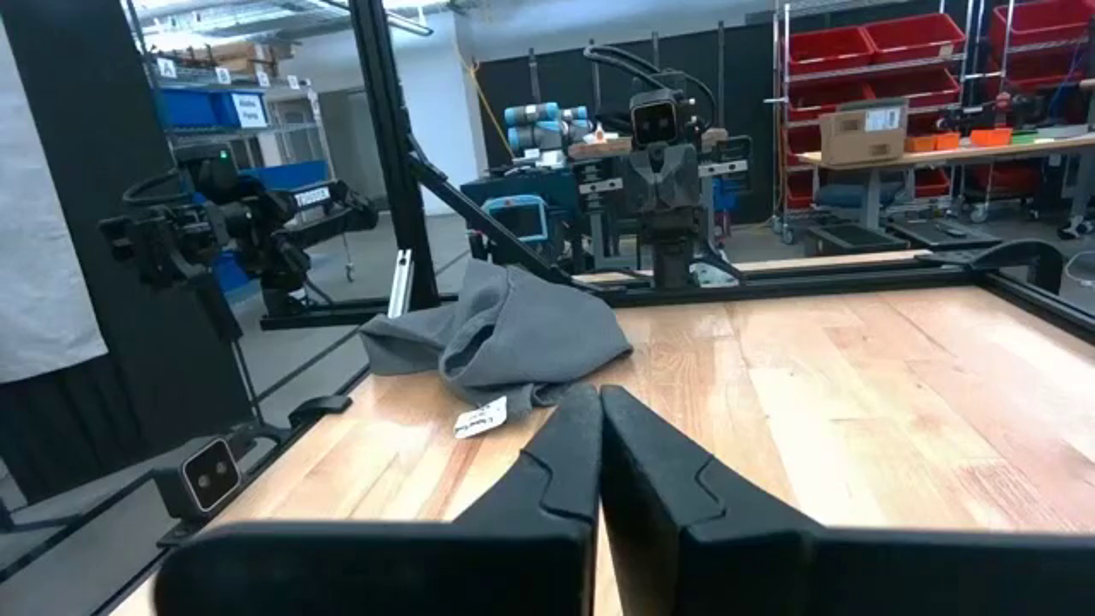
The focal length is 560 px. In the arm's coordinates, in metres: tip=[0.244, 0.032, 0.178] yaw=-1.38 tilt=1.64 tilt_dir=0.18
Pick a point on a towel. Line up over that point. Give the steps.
Towel: pixel (505, 334)
Spot straight below the gripper: below the image
Gap right in the image ≈ -0.073 m
Gap up in the image ≈ 0.400 m
Image right, in the arm's axes = (cos(yaw), sin(yaw)) = (cos(-1.38), sin(-1.38)) = (0.190, -0.982)
Image up, in the arm's axes = (-sin(yaw), cos(yaw)) = (0.982, 0.190)
Move = gap right * image right + gap up * image up = -0.073 * (0.190, -0.982) + 0.400 * (0.982, 0.190) = (0.379, 0.148) m
Goal = tip + move = (0.244, 0.032) + (0.379, 0.148) = (0.623, 0.180) m
Length of the move = sqrt(0.379^2 + 0.148^2) = 0.407 m
Lined up before the move (within 0.02 m)? 0.407 >= 0.02, so no
